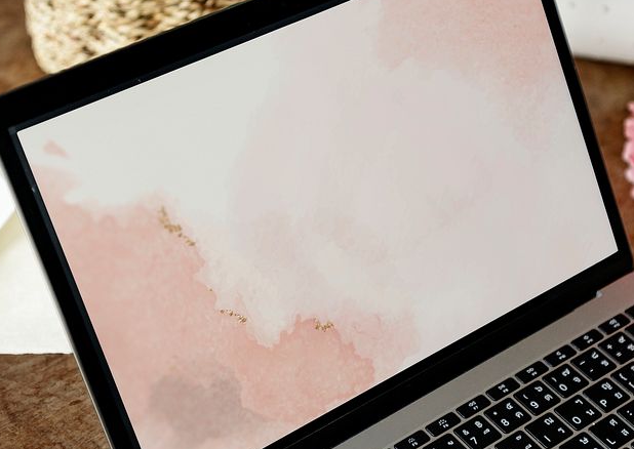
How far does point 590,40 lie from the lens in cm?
85

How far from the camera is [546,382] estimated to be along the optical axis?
60cm

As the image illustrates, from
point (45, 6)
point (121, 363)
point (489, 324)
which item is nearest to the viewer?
point (121, 363)

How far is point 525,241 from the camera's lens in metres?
0.63

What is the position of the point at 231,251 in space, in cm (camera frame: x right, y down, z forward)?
(-5, 1, 56)

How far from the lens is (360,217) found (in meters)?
0.59

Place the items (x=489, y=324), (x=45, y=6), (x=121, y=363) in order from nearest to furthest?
(x=121, y=363) → (x=489, y=324) → (x=45, y=6)

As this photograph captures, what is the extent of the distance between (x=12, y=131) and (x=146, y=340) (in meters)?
0.13

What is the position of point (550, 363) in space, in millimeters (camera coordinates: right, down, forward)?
(143, 85, 614)

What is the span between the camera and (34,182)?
0.51 meters

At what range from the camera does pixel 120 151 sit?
53 cm

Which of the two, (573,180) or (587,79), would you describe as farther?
(587,79)

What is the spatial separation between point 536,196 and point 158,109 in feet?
0.81

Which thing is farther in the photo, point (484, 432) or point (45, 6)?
point (45, 6)

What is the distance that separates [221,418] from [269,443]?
0.11 ft

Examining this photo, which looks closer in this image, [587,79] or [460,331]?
[460,331]

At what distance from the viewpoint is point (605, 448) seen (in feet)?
1.87

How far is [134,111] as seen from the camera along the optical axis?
1.73 ft

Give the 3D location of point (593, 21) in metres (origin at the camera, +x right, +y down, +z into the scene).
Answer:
(0.23, -0.17, 0.83)

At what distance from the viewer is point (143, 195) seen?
1.75 feet

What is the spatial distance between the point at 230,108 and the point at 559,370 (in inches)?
10.0

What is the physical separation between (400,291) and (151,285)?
15 centimetres
